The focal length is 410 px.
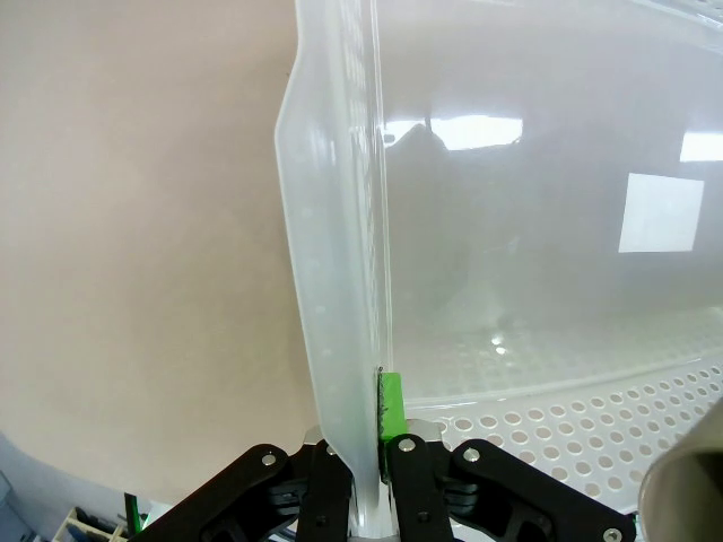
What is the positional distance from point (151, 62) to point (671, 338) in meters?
0.319

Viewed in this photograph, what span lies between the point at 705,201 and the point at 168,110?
11.17 inches

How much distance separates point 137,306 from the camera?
0.689ft

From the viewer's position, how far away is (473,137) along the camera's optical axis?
164 millimetres

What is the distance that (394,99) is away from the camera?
0.160 metres

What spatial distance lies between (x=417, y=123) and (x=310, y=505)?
14.6 centimetres

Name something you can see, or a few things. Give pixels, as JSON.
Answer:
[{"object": "thin basket wall", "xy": [340, 283]}]

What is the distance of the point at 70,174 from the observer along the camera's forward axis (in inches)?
7.07

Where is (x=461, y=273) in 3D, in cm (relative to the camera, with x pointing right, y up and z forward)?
(4.6, 0.1, 18.4)

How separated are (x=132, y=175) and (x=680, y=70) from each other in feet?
0.907

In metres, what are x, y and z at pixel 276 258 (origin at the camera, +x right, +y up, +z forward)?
(-0.040, 0.009, 0.190)

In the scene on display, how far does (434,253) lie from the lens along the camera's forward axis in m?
0.181

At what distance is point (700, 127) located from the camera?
0.147m

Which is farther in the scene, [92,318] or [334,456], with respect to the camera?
[92,318]

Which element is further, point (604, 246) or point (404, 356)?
point (404, 356)

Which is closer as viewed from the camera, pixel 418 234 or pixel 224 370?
pixel 418 234

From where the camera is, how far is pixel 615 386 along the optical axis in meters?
0.197

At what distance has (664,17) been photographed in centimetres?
12.5
